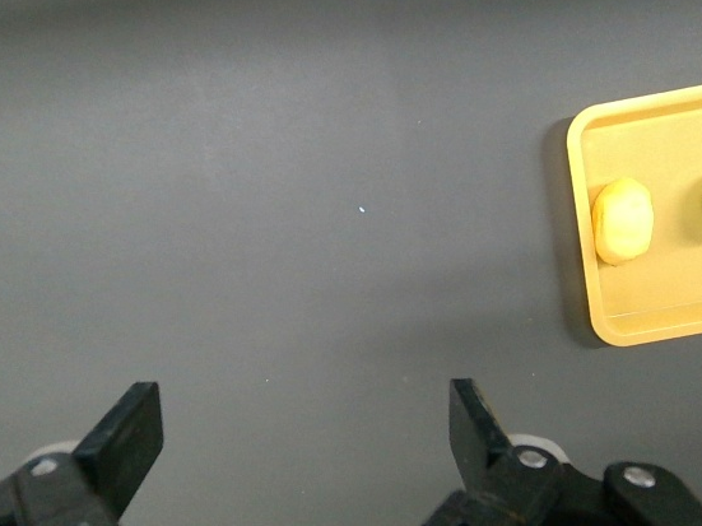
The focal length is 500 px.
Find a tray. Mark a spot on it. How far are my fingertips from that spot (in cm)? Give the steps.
Where the fingertips would meet: at (306, 412), depth: about 16.4 cm
Tray: at (669, 140), depth: about 53.4 cm
Ahead = object depth - fingertip depth = 53.4 - 16.4 = 37.0 cm
Right of the fingertips: about 37.2 cm
Down from the fingertips: about -15.5 cm
Total distance = sqrt(ahead^2 + right^2 + down^2) = sqrt(37.0^2 + 37.2^2 + (-15.5)^2) = 54.7 cm
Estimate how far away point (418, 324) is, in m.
0.56
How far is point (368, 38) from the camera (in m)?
0.54
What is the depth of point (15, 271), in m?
0.56
